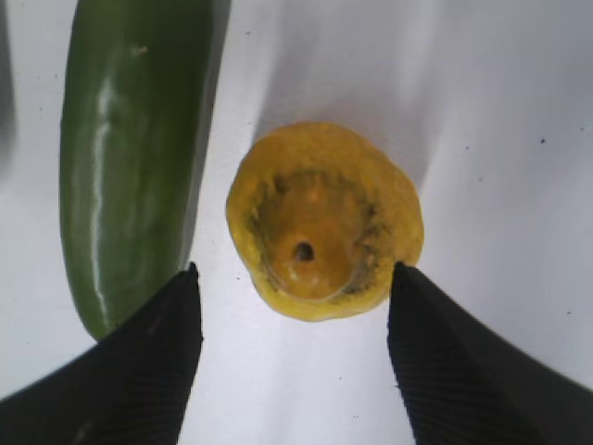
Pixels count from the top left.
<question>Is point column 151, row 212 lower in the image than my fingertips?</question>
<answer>no</answer>
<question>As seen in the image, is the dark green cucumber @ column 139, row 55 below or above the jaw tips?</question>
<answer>above</answer>
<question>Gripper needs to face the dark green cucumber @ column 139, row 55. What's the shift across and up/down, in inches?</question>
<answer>left 1.8 inches and up 2.3 inches</answer>
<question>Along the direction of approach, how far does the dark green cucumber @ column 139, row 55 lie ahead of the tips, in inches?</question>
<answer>1.9 inches</answer>
